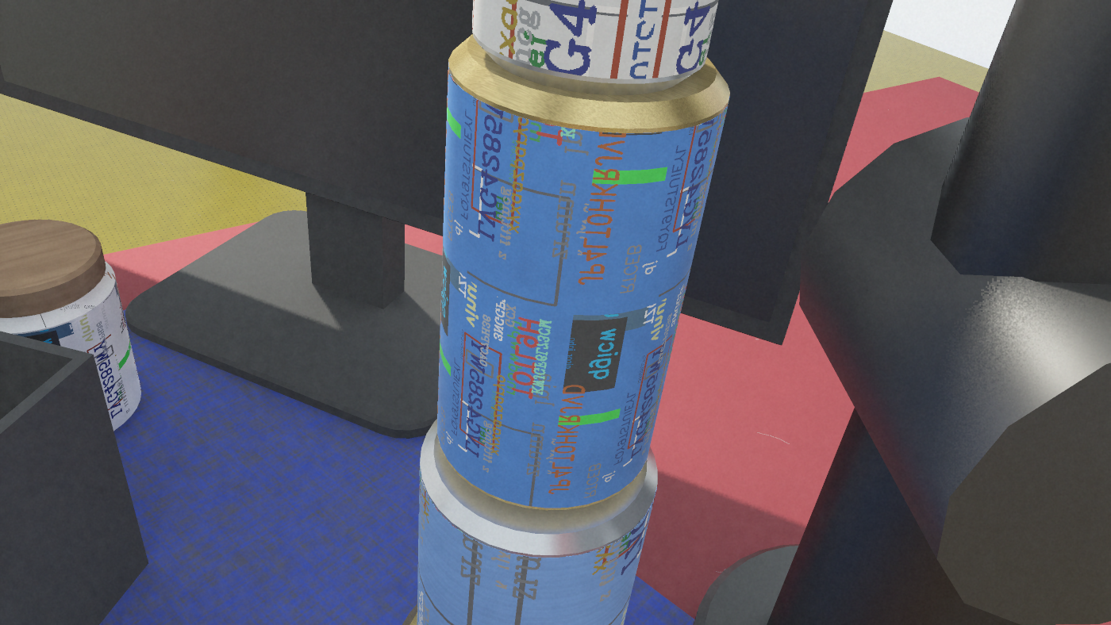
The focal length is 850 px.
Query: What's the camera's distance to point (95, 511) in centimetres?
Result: 33.7
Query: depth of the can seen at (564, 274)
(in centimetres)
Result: 19.3
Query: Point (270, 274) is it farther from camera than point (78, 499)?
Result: yep
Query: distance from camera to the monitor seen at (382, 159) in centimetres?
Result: 47.2
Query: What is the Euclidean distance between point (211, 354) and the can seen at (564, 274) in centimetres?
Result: 36.2
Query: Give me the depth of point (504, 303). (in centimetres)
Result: 20.2
